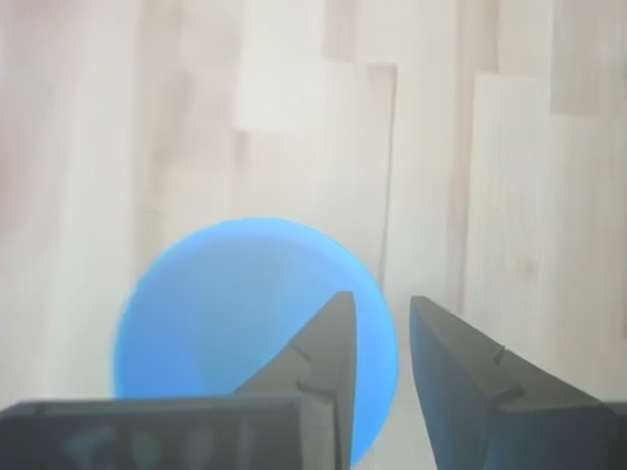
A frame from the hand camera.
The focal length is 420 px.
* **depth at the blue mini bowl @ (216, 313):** 22.4 cm.
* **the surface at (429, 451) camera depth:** 21.5 cm.
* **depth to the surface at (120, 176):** 23.8 cm.
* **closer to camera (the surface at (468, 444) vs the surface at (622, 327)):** The surface at (468, 444).
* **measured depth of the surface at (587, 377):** 21.2 cm.
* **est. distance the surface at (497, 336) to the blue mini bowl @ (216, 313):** 14.9 cm.
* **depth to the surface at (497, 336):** 21.8 cm.
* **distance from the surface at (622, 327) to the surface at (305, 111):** 20.9 cm.
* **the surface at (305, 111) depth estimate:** 23.5 cm.
